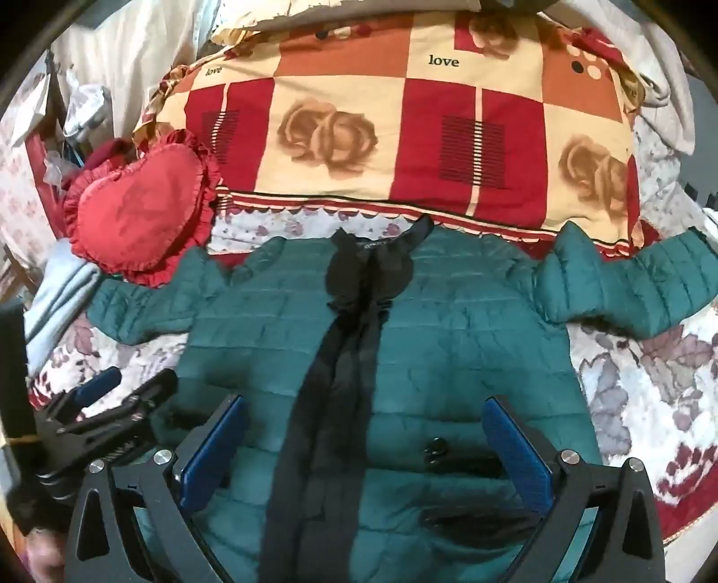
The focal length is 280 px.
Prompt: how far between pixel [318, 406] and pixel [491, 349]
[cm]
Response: 16.6 cm.

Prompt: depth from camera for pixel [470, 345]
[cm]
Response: 24.7 cm.

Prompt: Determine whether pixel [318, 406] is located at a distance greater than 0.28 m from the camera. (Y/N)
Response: N.

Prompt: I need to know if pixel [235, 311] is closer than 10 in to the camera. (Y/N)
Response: N.

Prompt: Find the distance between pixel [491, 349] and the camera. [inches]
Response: 9.5 in.

